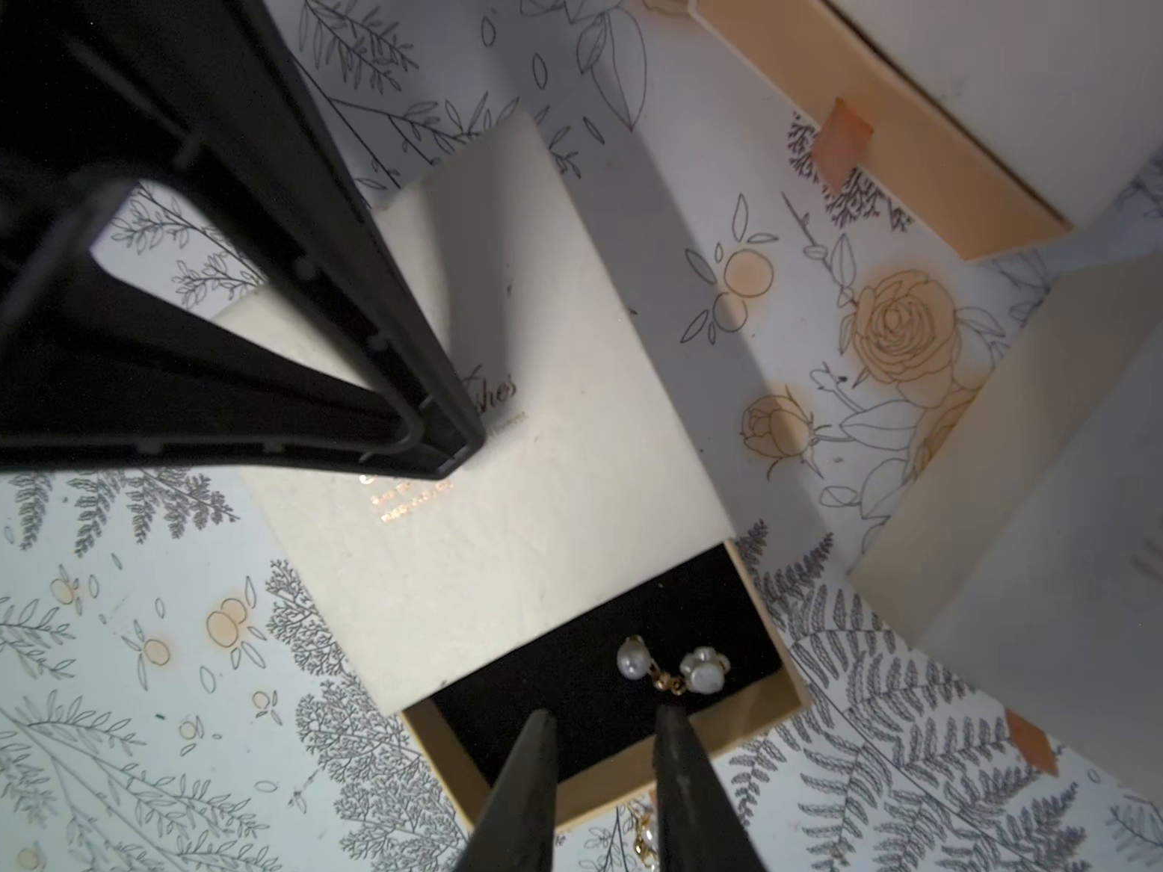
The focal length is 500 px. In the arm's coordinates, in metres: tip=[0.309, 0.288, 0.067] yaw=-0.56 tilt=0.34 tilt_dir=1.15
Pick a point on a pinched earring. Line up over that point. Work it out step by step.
Pinched earring: pixel (705, 664)
Going straight down, the gripper lands at: (610, 644)
Offset right in the picture ≈ 0.024 m
Offset up in the picture ≈ -0.002 m
Picture right, in the arm's axes = (cos(yaw), sin(yaw)) = (cos(-0.56), sin(-0.56)) = (0.847, -0.531)
Picture up, in the arm's axes = (-sin(yaw), cos(yaw)) = (0.531, 0.847)
Move = offset right · picture right + offset up · picture up = 0.024 · (0.847, -0.531) + (-0.002) · (0.531, 0.847) = (0.019, -0.014) m
Target = tip + move = (0.309, 0.288) + (0.019, -0.014) = (0.328, 0.274) m
Distance to move = √(0.019² + (-0.014)²) = 0.024 m
Lined up to begin with (within 0.02 m)? 0.024 ≥ 0.02, so no
